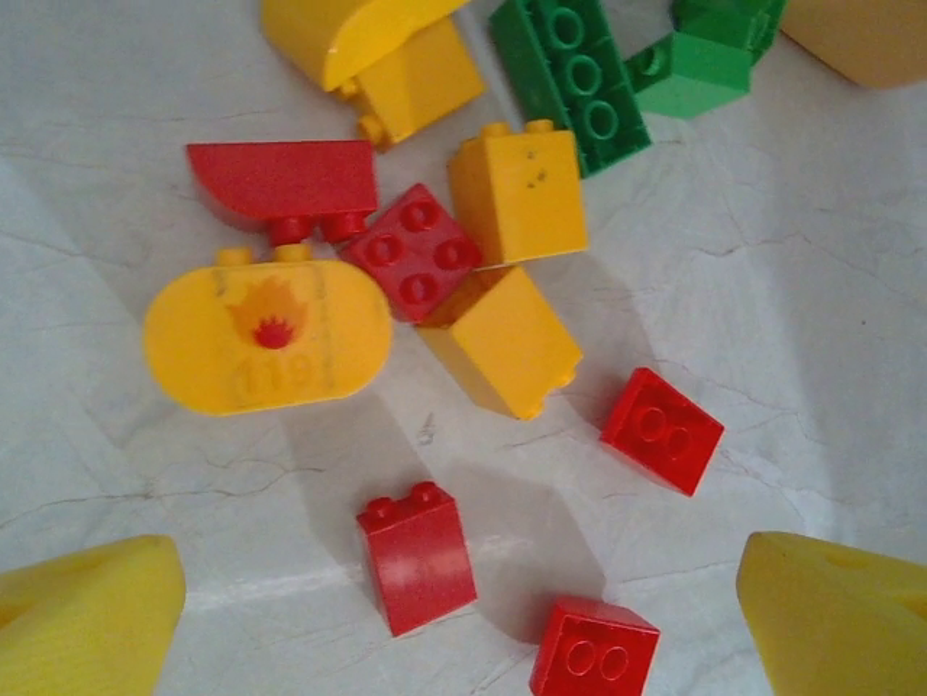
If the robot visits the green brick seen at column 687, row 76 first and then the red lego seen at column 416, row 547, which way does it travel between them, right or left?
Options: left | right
left
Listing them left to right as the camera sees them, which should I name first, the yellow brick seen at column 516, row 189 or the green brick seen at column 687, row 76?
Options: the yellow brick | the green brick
the yellow brick
